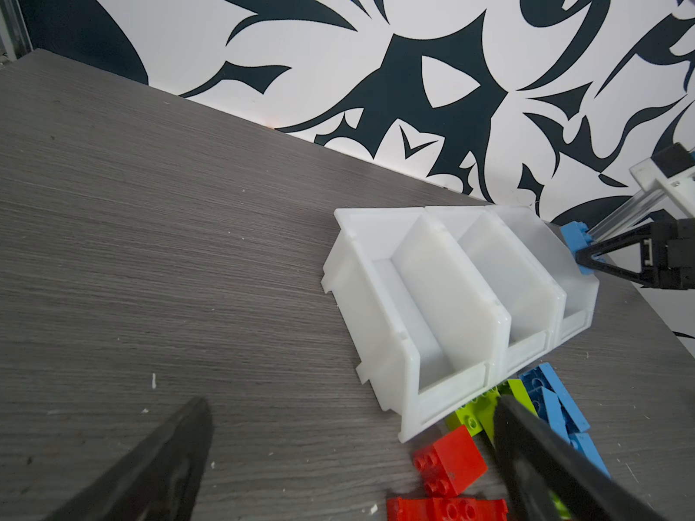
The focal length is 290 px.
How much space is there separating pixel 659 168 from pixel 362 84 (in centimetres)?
40.0

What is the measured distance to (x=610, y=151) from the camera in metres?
0.612

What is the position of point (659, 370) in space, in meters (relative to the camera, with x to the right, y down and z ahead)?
(0.507, 0.167, 0.475)

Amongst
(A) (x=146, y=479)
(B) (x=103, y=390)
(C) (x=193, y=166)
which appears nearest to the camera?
(A) (x=146, y=479)

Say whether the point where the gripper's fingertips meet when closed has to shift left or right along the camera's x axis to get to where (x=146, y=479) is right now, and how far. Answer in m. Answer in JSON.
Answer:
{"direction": "left", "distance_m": 0.046}

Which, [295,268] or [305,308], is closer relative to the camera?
[305,308]

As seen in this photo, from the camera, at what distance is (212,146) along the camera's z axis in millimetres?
384

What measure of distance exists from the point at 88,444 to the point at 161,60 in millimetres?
466

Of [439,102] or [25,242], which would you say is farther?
[439,102]

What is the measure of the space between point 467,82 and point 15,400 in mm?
625

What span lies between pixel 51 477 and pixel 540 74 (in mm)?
723

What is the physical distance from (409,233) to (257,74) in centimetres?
34.0

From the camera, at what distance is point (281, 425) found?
0.732ft

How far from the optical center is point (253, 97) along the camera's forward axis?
1.537ft

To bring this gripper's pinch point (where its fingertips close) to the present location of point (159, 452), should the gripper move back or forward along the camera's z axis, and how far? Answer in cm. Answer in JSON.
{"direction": "back", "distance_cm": 2.3}

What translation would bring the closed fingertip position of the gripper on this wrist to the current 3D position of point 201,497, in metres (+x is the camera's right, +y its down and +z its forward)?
(-0.089, 0.088, 0.088)

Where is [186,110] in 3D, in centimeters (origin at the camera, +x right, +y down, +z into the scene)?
(-22.8, -20.1, 40.7)

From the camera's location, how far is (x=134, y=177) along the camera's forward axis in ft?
1.007

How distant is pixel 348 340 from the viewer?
287mm

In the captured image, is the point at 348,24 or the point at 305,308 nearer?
the point at 305,308

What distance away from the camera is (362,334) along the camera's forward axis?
0.270 metres

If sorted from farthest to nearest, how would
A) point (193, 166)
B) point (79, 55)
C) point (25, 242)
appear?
point (79, 55) > point (193, 166) > point (25, 242)

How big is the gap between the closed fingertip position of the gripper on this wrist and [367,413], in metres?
0.174

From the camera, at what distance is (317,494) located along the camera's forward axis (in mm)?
207

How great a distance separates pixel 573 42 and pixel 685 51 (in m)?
0.216

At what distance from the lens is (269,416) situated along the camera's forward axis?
8.80 inches

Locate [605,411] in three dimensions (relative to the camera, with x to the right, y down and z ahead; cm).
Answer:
(32.2, 17.6, 36.8)
